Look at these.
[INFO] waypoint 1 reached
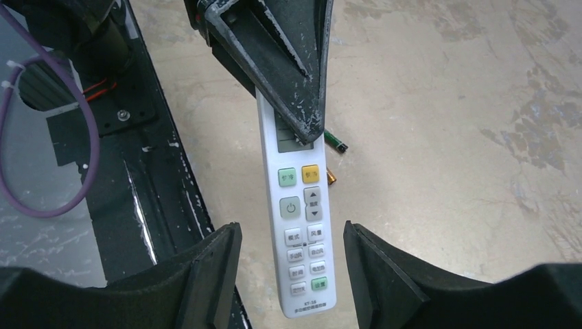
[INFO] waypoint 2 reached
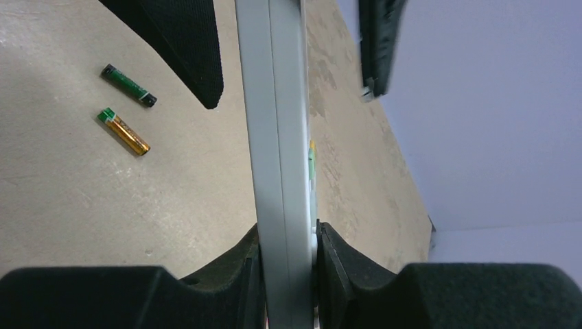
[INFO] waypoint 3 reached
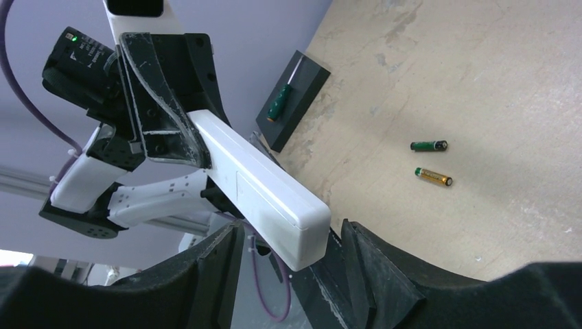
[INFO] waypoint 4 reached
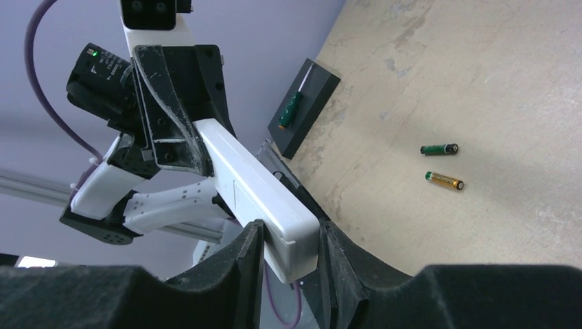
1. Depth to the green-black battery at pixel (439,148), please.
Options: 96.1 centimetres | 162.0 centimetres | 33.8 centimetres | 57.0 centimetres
33.8 centimetres
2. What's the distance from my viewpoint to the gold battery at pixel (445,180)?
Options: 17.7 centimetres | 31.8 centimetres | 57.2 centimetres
31.8 centimetres
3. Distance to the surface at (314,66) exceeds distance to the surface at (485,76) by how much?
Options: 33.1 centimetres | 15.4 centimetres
33.1 centimetres
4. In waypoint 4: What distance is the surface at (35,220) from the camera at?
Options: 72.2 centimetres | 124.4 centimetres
72.2 centimetres
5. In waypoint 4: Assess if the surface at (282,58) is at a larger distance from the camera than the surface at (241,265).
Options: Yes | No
Yes
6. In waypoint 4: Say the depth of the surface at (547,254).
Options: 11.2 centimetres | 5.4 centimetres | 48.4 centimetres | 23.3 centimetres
23.3 centimetres
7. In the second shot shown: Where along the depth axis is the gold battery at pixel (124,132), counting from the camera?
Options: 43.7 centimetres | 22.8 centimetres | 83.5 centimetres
22.8 centimetres
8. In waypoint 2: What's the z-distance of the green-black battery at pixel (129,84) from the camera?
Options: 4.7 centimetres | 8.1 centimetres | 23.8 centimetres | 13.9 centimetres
23.8 centimetres
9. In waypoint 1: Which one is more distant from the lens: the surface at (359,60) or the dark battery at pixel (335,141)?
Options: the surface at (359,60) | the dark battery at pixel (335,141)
the surface at (359,60)
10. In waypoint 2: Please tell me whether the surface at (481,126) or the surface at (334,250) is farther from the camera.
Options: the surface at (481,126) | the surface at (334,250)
the surface at (481,126)
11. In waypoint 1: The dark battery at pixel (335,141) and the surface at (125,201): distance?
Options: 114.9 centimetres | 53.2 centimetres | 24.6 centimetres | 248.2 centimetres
24.6 centimetres
